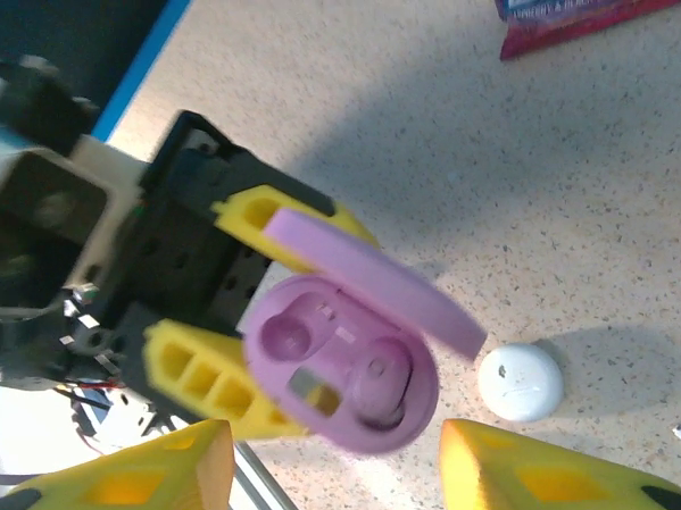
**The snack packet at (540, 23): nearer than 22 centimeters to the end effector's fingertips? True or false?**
false

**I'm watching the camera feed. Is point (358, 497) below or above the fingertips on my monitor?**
below

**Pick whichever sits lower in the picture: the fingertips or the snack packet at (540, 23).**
the fingertips

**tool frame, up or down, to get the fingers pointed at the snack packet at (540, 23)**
up

